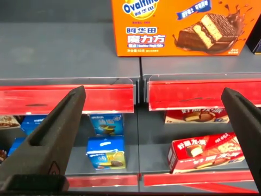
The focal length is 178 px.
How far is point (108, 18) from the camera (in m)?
0.321
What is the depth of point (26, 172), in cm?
6.6
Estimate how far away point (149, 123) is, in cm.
62.9
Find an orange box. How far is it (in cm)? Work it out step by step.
Pixel: (186, 27)
Edge pixels: (113, 28), (252, 28)
Span in the image = 252 - 113 = 139 px
Real span ≈ 17.4 cm
Distance from the camera = focal length × real span / span in the image = 178 × 17.4 / 139 = 22.3 cm
